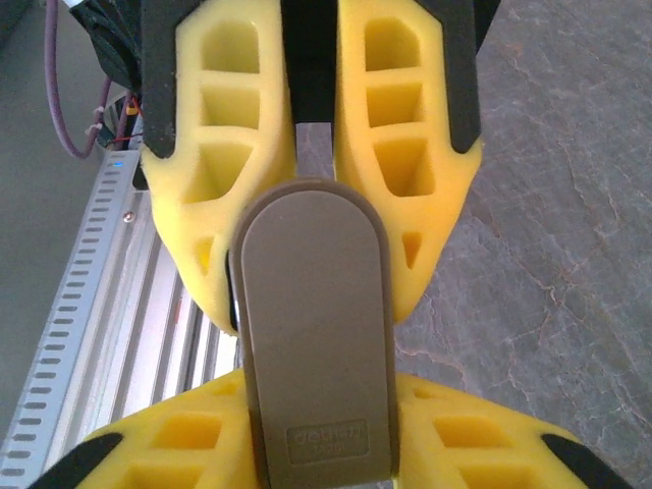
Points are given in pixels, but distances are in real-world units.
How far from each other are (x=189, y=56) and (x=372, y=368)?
0.066 metres

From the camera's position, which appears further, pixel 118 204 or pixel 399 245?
pixel 118 204

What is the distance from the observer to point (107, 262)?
1.165 ft

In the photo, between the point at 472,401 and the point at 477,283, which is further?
the point at 477,283

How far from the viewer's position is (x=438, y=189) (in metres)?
0.074

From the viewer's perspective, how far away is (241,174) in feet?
0.238

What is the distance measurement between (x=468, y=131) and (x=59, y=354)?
363mm

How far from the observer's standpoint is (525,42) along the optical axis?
0.425 metres

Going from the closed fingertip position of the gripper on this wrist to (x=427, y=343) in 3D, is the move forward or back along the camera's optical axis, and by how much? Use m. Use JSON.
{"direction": "forward", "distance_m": 0.197}

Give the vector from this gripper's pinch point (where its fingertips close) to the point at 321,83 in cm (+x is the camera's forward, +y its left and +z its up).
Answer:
(2.5, 0.3, 8.2)

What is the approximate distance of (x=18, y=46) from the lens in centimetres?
53.0

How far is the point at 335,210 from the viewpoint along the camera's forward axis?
66 mm

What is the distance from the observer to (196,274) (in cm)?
7.2

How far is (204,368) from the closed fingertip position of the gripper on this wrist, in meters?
0.236

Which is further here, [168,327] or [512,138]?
[512,138]

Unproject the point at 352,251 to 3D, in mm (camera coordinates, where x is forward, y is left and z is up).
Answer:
(67, -4, -2)

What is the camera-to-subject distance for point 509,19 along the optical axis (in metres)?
0.444

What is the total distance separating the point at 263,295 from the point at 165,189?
0.087ft

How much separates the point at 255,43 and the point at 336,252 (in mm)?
44

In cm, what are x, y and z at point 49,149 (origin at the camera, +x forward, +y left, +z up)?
(43.1, 30.7, 10.0)

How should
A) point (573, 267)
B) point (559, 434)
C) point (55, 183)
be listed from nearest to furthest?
point (559, 434) < point (573, 267) < point (55, 183)

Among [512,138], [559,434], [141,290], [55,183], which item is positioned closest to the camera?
[559,434]

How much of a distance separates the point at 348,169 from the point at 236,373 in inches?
1.98

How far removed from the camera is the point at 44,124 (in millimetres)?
449

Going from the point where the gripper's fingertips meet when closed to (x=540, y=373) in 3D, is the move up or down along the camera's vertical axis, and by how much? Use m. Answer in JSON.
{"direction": "down", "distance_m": 0.056}

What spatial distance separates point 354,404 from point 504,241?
286mm

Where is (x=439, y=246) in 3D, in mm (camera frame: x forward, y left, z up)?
(74, -20, -1)
